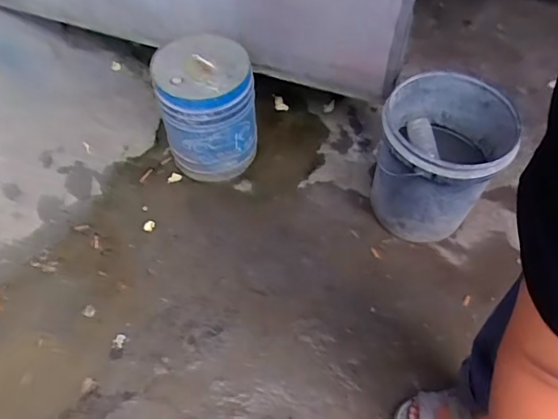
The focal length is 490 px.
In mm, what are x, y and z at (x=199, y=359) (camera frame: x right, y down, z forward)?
(-195, 368, 1190)

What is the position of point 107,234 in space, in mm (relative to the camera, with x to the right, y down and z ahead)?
(-498, 74, 1413)

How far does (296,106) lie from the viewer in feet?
5.496

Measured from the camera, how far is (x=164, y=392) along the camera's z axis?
1149mm

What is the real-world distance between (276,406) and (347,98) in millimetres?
978

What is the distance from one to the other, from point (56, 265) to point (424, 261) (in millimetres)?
1028

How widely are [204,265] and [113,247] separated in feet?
0.905

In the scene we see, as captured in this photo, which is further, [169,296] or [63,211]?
[63,211]

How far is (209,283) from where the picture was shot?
4.271 feet

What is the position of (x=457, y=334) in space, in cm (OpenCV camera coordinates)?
(44.0, 30.8, 119.7)

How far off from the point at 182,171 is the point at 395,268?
27.49 inches

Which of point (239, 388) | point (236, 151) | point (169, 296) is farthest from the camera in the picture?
point (236, 151)

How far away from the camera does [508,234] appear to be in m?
1.319

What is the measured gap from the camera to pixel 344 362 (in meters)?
1.184

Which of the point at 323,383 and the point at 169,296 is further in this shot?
the point at 169,296

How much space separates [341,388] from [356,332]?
143mm

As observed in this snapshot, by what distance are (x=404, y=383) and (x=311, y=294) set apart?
31.6 centimetres

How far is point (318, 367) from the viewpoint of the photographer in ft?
3.865

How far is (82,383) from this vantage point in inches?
47.21

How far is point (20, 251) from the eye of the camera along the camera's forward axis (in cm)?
135.2

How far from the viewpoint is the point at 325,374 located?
1170mm

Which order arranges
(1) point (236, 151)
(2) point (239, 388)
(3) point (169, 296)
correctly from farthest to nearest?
(1) point (236, 151), (3) point (169, 296), (2) point (239, 388)

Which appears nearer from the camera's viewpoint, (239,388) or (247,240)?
(239,388)
